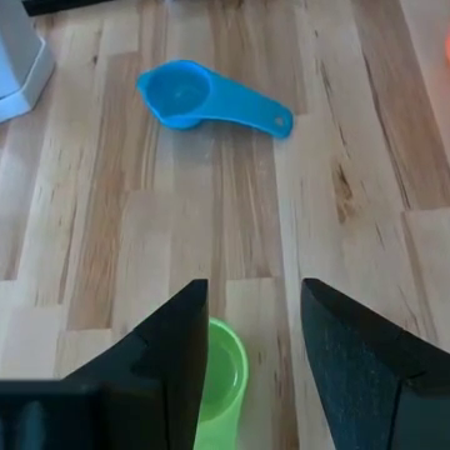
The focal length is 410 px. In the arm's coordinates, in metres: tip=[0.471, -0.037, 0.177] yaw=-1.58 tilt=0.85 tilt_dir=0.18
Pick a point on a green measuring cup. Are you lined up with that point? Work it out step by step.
Green measuring cup: at (223, 370)
Where the gripper would land if lowered vertically: (295, 381)
Offset right in the image ≈ -0.048 m
Offset up in the image ≈ 0.008 m
Image right, in the arm's axes = (cos(yaw), sin(yaw)) = (cos(-1.58), sin(-1.58)) = (-0.009, -1.000)
Image up, in the arm's axes = (-sin(yaw), cos(yaw)) = (1.000, -0.009)
Move = offset right × image right + offset up × image up = -0.048 × (-0.009, -1.000) + 0.008 × (1.000, -0.009) = (0.008, 0.048) m
New position = tip + move = (0.471, -0.037) + (0.008, 0.048) = (0.479, 0.011) m
Distance to move = √(0.008² + 0.048²) = 0.049 m
Lined up (within 0.02 m)? 0.049 ≥ 0.02, so no
